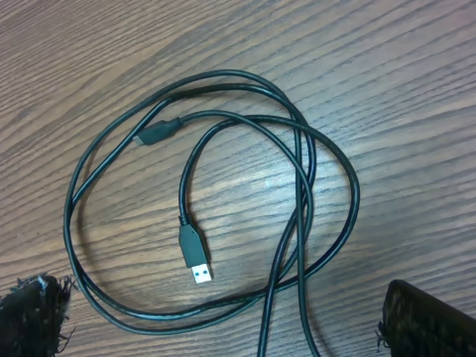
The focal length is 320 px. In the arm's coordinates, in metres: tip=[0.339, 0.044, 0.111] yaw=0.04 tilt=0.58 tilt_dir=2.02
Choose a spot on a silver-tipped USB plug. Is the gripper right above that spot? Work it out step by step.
Silver-tipped USB plug: pixel (195, 260)
Where the gripper would land: (275, 249)
Offset right in the picture ≈ -0.053 m
Offset up in the picture ≈ -0.009 m
Picture right, in the arm's axes = (cos(yaw), sin(yaw)) = (cos(0.04), sin(0.04)) = (0.999, 0.040)
Picture up, in the arm's axes = (-sin(yaw), cos(yaw)) = (-0.040, 0.999)
Move = offset right × picture right + offset up × picture up = -0.053 × (0.999, 0.040) + (-0.009) × (-0.040, 0.999) = (-0.053, -0.011) m
Goal = tip + move = (0.339, 0.044) + (-0.053, -0.011) = (0.286, 0.033) m
Length of the move = √((-0.053)² + (-0.011)²) = 0.054 m
Lined up (within 0.02 m)? 0.054 ≥ 0.02, so no
